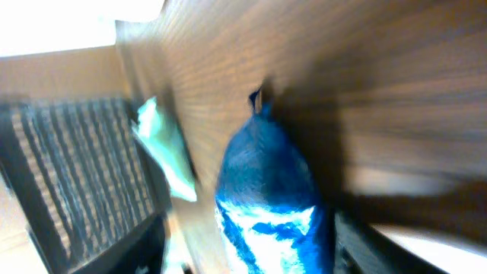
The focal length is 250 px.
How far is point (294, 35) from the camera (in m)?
0.09
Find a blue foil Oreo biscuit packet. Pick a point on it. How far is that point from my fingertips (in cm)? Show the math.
Where the fingertips would meet: at (240, 226), depth ≈ 9.5 cm
Blue foil Oreo biscuit packet: at (271, 210), depth ≈ 8.4 cm
Forward = object depth − fingertip depth = 8.4 − 9.5 = -1.1 cm
Right of the fingertips ≈ 1.0 cm
Down from the fingertips ≈ -1.0 cm
Total distance = √(forward² + right² + down²) = √((-1.1)² + 1.0² + (-1.0)²) = 1.8 cm
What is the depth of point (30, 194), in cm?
48.5
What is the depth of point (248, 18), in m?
0.11
